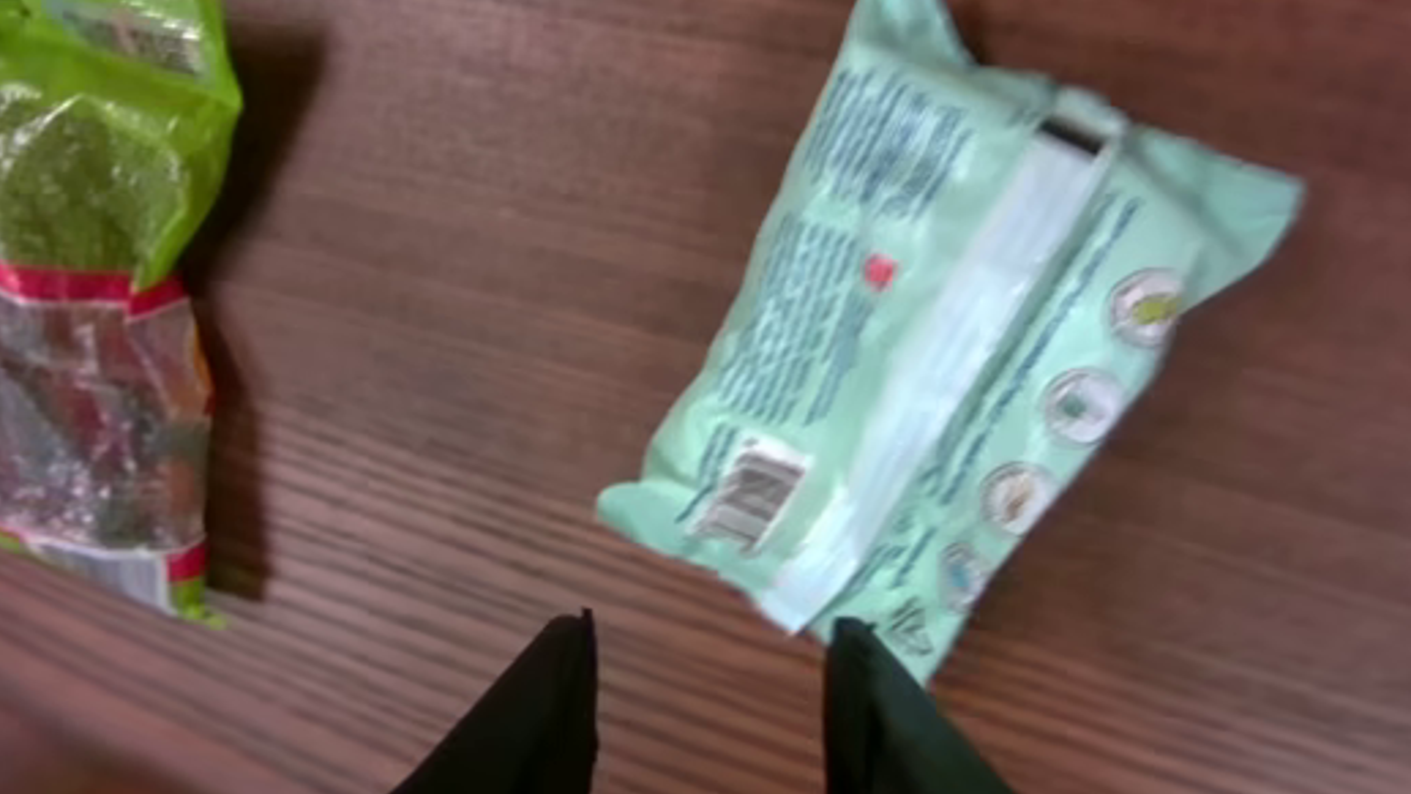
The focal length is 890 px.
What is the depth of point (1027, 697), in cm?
19.6
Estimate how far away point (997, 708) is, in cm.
19.8
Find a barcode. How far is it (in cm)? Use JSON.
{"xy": [762, 476], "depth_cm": 16.6}
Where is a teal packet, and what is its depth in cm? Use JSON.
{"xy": [1000, 236], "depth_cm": 14.1}
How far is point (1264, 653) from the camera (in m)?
0.180
